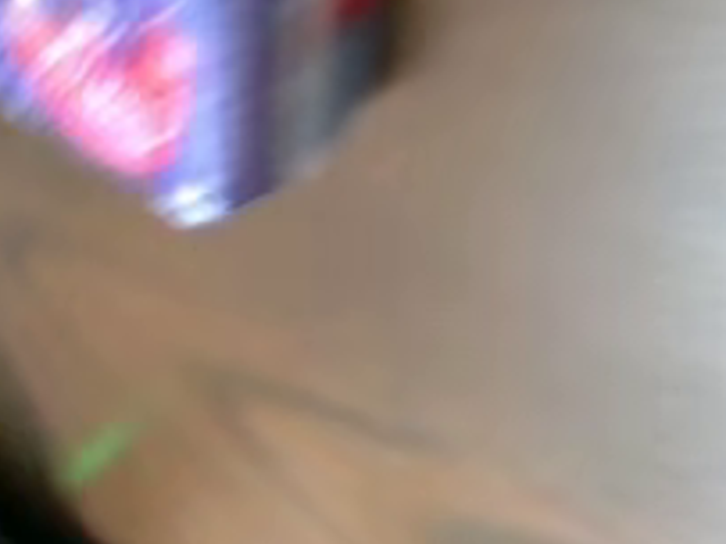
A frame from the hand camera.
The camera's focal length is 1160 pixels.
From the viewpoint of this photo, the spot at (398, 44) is 24.6 centimetres away.
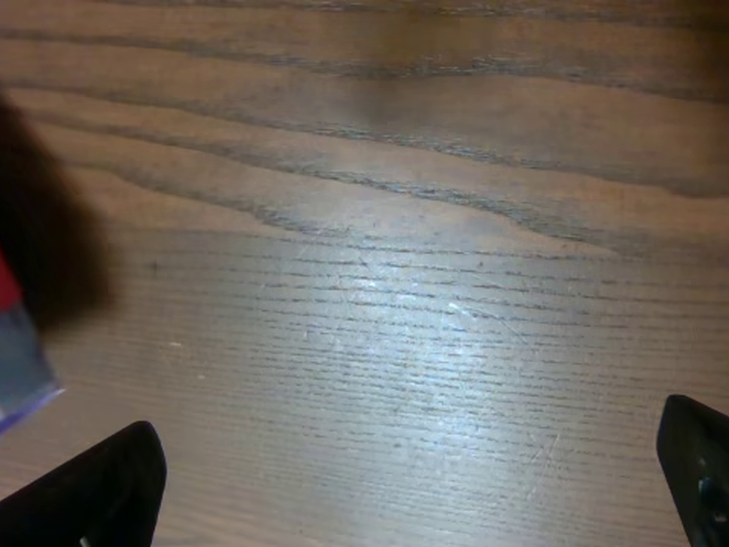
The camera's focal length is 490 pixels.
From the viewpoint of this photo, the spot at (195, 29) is 14.6 centimetres away.
